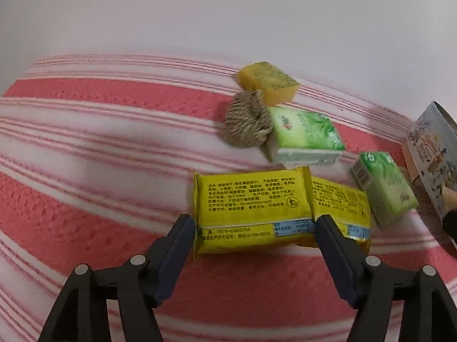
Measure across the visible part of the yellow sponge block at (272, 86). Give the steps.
Real span ≈ 6.8 cm
Opposite edges: (244, 66), (291, 100)
Apparent span = √((291 − 244)² + (100 − 66)²) = 58 px
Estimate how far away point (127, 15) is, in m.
0.209
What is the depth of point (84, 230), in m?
0.099
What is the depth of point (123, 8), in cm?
20.0
